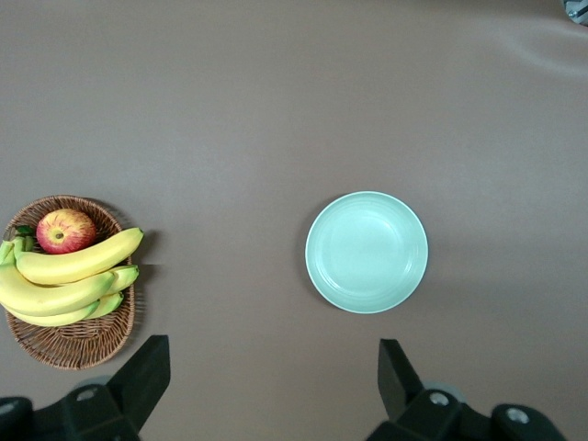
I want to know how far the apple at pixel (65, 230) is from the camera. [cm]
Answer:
51.9 centimetres.
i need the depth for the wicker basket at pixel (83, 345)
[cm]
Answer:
58.7 centimetres.
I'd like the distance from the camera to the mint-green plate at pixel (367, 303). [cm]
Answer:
58.9 centimetres.
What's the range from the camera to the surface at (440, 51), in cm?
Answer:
58.4 centimetres.
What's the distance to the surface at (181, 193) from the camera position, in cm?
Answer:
58.8 centimetres.
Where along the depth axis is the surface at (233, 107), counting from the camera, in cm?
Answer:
58.2 centimetres.
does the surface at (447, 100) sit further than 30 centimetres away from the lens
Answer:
Yes.
